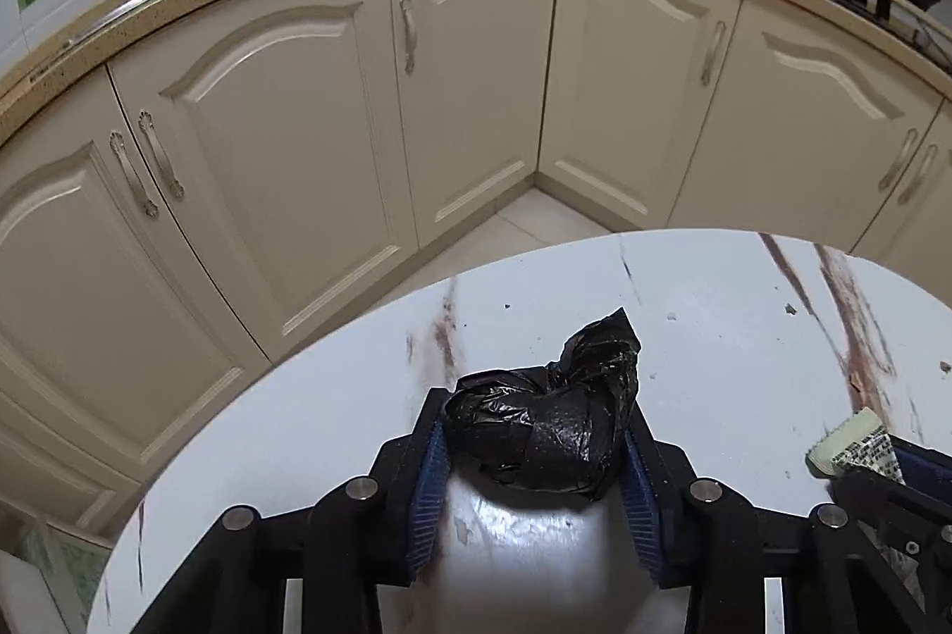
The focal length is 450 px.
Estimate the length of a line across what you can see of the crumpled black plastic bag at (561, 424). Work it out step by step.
True size ≈ 4.8 cm
Endpoints: (461, 468), (638, 392)
Size in the image = √((638 - 461)² + (468 - 392)²) = 193 px
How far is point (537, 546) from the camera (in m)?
0.09
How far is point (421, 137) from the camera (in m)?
0.78
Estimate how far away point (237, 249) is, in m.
0.60
